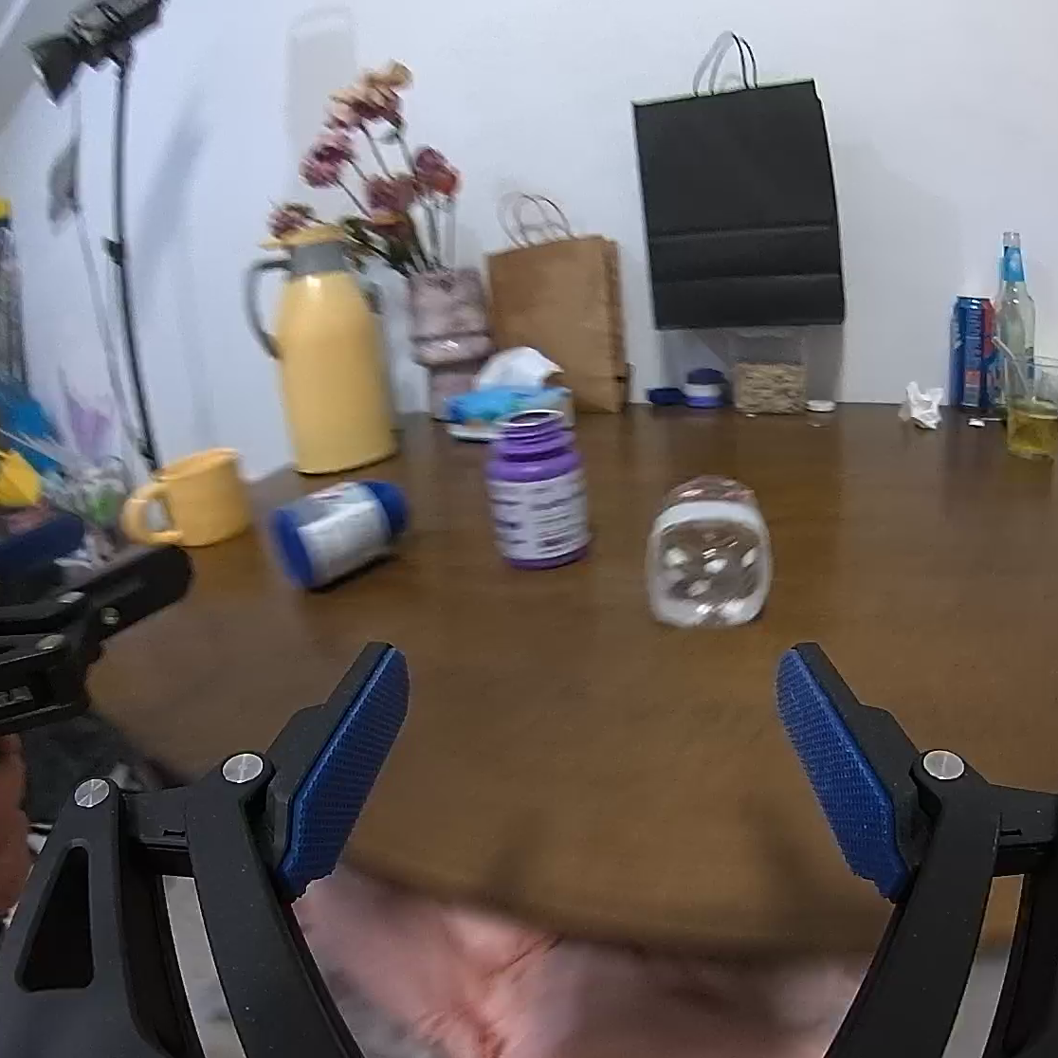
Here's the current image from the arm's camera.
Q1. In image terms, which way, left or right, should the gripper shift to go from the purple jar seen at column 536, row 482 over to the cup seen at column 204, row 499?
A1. Left.

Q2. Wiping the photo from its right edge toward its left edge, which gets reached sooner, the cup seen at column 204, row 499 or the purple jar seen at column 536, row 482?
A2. The purple jar.

